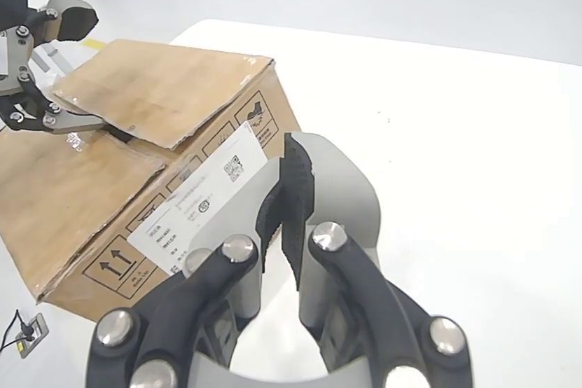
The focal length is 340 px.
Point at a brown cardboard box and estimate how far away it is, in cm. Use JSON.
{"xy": [65, 199], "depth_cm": 26.2}
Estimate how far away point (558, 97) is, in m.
0.347
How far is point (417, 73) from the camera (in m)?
0.450
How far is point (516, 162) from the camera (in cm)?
32.2
